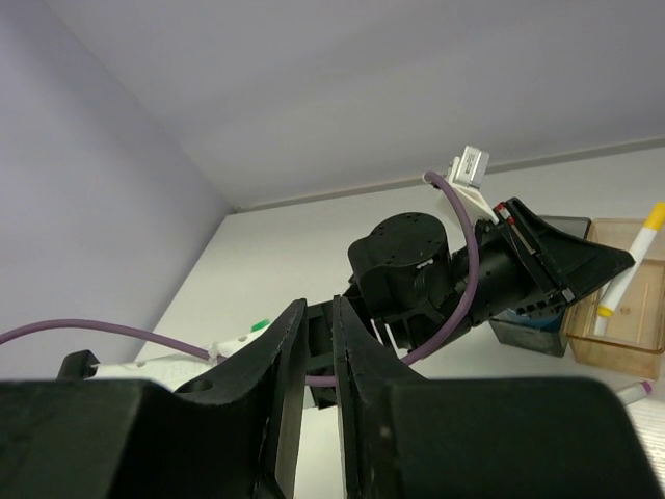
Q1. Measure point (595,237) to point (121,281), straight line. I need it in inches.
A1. 33.9

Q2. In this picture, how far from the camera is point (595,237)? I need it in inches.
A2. 18.0

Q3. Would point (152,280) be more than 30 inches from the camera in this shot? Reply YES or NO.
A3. YES

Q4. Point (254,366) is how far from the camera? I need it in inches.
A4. 3.3

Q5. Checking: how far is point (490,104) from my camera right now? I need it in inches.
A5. 25.6

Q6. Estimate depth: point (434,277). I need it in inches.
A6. 11.3

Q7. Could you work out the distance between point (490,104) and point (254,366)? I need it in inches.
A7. 26.7

